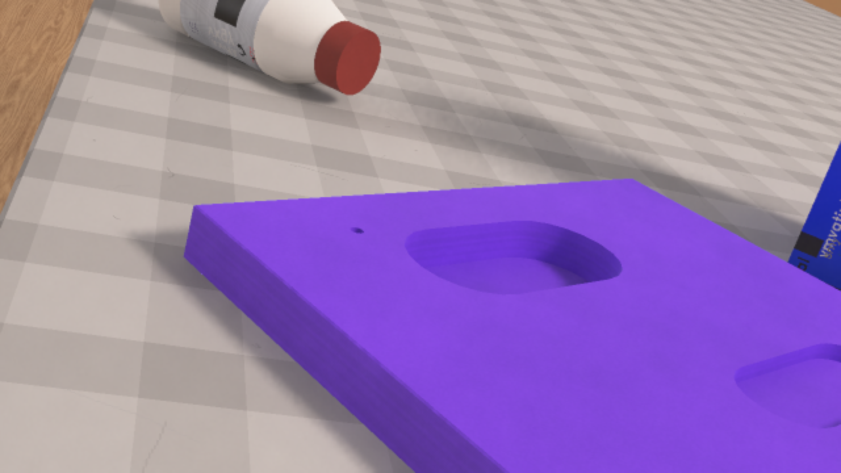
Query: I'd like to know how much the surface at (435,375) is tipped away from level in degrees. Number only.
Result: 0
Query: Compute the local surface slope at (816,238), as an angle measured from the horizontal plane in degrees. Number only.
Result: 90
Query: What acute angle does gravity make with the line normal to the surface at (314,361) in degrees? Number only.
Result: 90
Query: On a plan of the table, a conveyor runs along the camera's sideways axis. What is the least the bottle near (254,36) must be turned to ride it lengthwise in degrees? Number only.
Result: 36
